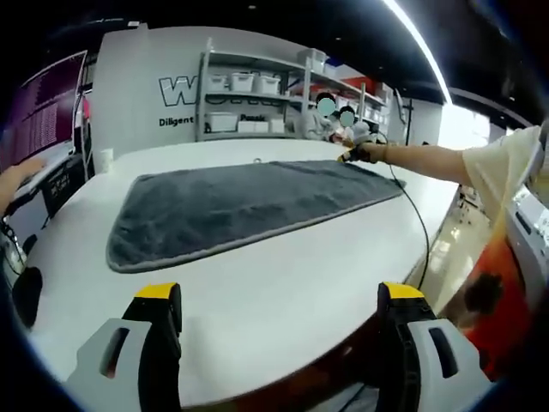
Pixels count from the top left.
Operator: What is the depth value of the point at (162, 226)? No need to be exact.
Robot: Around 21 centimetres
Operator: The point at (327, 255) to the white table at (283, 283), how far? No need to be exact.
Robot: Around 7 centimetres
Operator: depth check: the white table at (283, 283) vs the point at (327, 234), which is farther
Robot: The point at (327, 234)
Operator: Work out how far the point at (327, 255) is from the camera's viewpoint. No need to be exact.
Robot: Around 20 centimetres
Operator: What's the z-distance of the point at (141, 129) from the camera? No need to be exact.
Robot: Around 187 centimetres
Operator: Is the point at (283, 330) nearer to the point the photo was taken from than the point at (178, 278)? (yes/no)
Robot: Yes
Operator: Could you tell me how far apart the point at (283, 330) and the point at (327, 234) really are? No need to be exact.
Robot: Around 15 centimetres
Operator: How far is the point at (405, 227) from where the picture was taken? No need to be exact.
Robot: Around 27 centimetres
